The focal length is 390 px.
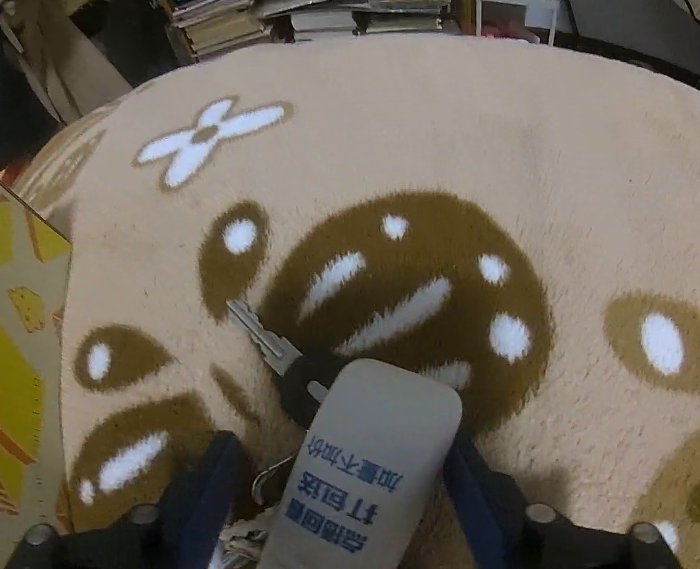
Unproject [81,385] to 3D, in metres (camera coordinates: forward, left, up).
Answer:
(0.153, 0.134, -0.046)

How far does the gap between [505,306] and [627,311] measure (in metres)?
0.058

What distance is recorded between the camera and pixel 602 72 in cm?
22.7

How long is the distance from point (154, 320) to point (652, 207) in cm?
25.9

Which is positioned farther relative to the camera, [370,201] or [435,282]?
[370,201]

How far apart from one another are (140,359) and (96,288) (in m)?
0.061

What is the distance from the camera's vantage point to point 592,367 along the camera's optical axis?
0.125 m

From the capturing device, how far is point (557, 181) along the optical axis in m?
0.170

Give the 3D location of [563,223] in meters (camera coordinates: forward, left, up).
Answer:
(0.158, -0.098, 0.031)

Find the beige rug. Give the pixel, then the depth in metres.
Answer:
[531,142], 0.185 metres

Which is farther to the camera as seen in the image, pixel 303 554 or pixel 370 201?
pixel 370 201

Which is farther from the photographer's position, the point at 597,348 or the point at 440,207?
the point at 440,207

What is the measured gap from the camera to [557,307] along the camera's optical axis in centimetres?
13.9

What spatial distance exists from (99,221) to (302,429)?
18.8 cm

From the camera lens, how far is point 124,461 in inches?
5.24

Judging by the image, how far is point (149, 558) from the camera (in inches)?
2.20

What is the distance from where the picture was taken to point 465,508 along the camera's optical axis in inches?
3.23

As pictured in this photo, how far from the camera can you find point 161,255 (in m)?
0.180
